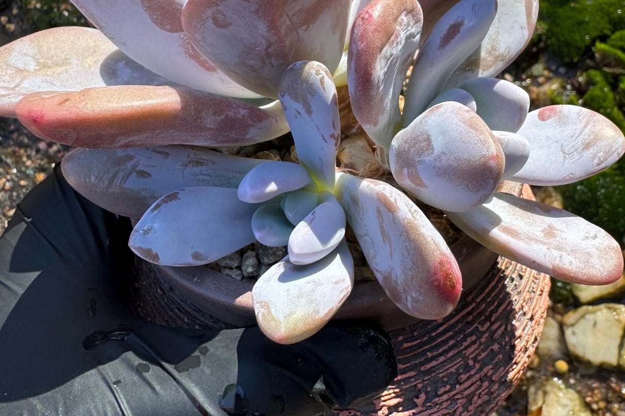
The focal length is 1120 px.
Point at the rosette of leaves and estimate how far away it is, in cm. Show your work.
Pixel: (306, 224)
Opposite edges: (161, 197), (457, 264)
Size in the image = sqrt((457 - 161)^2 + (264 - 197)^2) = 303 px
Actual size ≈ 6.9 cm
Depth = focal length * actual size / size in the image = 1120 * 6.9 / 303 = 25.5 cm
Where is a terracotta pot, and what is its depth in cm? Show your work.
Pixel: (425, 355)
Opposite edges: (147, 317), (529, 359)
Size in the image = sqrt((529 - 147)^2 + (359 - 317)^2) = 384 px
Actual size ≈ 10.2 cm
Depth = focal length * actual size / size in the image = 1120 * 10.2 / 384 = 29.8 cm
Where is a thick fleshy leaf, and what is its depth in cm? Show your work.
Pixel: (148, 117)
Opposite edges: (16, 113), (285, 121)
Size in the image = sqrt((285 - 16)^2 + (121 - 113)^2) = 269 px
Actual size ≈ 5.9 cm
Depth = focal length * actual size / size in the image = 1120 * 5.9 / 269 = 24.6 cm
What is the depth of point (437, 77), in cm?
26.4
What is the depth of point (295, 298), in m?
0.247
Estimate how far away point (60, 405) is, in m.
0.299
